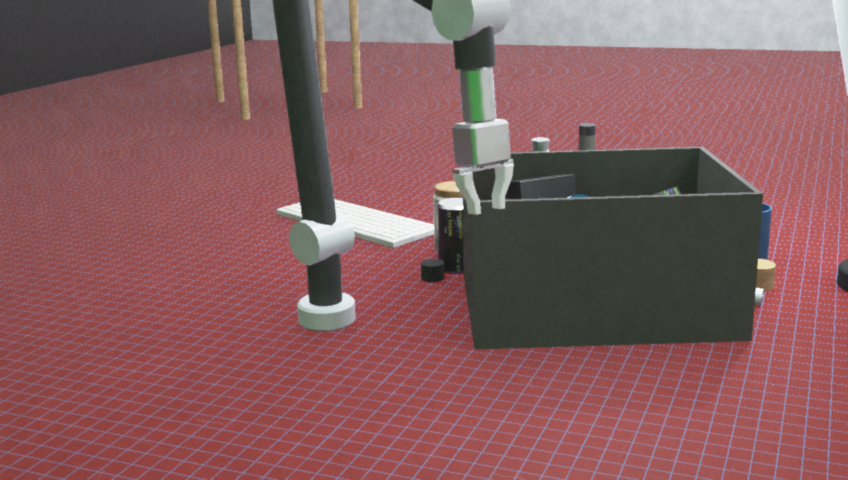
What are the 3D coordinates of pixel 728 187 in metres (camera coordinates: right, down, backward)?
(0.457, -0.079, -1.516)

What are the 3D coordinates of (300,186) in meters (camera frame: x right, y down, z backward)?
(-0.183, -0.079, -1.494)

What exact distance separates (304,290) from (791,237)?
0.923 meters

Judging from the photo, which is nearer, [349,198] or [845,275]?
[845,275]

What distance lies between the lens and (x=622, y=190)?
5.533 ft

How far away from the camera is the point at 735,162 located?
248.7 cm

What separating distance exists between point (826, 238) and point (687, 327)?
1.973ft

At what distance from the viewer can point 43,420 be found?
1.280m

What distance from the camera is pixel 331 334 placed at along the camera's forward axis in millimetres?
1521

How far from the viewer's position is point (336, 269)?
1529 mm

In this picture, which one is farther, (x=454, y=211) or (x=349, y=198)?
(x=349, y=198)

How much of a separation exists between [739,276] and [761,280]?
9.38 inches

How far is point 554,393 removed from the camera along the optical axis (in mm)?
1313

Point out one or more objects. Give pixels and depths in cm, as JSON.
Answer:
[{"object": "keyboard", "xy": [373, 224], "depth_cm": 200.7}]

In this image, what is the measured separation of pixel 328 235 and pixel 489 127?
35.4 cm

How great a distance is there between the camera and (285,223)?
2.089 meters

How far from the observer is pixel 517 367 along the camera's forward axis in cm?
139.1

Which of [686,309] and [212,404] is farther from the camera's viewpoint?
[686,309]
